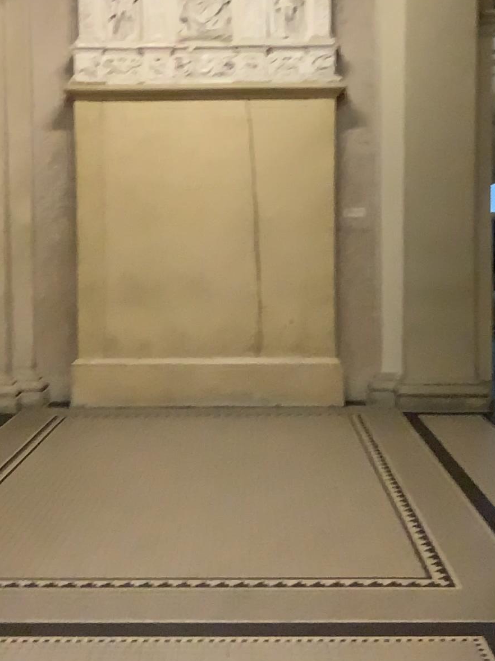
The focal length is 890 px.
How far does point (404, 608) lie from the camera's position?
11.6ft

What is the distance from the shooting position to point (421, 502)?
4750 mm

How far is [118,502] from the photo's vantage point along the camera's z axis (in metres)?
4.84

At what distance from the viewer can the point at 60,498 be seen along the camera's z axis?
489cm

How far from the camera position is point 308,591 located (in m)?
3.71

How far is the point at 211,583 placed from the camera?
3.82m

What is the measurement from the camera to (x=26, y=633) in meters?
3.39

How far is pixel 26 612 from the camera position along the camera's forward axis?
11.7 ft

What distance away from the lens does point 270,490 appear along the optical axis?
16.6ft
